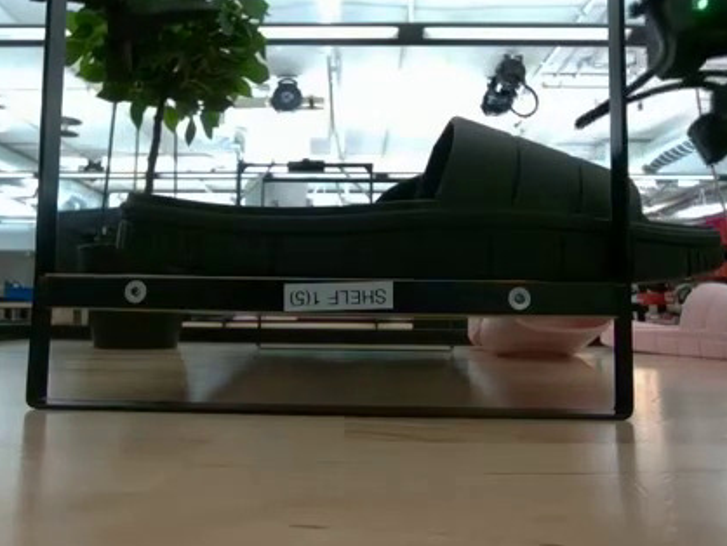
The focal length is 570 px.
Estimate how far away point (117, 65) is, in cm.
48.8
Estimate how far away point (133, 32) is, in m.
0.47
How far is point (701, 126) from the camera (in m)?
0.41
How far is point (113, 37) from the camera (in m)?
0.48
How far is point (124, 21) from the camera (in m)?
0.47
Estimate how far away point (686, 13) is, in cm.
39.1
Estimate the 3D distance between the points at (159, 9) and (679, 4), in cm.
39.9
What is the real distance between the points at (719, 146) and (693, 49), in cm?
7.2
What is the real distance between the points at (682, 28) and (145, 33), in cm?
41.1
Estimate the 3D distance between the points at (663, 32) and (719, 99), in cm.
6.4
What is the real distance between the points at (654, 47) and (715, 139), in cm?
8.4
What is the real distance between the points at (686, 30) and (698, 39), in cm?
1.2
